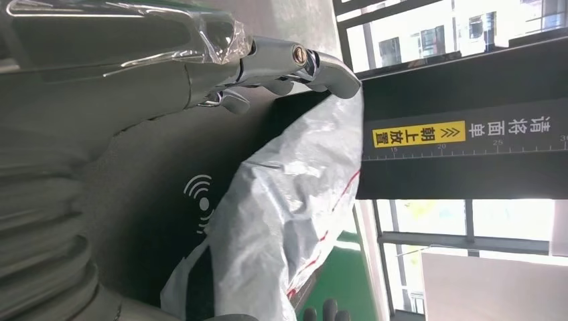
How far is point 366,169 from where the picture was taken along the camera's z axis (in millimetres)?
339

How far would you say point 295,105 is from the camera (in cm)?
36.6

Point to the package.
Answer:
(281,221)

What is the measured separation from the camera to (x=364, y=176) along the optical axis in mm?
342

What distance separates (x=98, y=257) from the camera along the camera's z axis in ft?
0.533

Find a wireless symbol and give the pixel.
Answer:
(201,201)

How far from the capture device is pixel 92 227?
0.160 m
